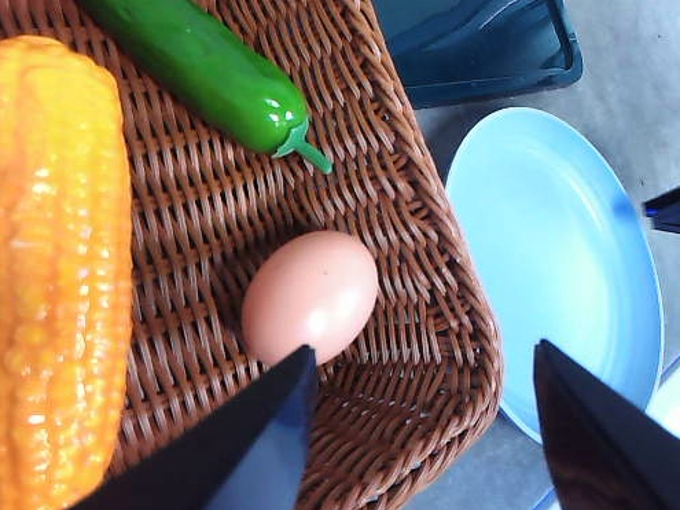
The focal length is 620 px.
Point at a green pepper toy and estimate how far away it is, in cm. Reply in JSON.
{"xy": [231, 85], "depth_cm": 22.6}
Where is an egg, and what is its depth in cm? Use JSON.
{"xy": [311, 294], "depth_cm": 21.4}
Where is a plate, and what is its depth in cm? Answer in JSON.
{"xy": [551, 226], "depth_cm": 40.8}
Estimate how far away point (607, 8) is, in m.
0.561
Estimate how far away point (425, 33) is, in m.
0.368
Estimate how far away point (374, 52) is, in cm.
25.1
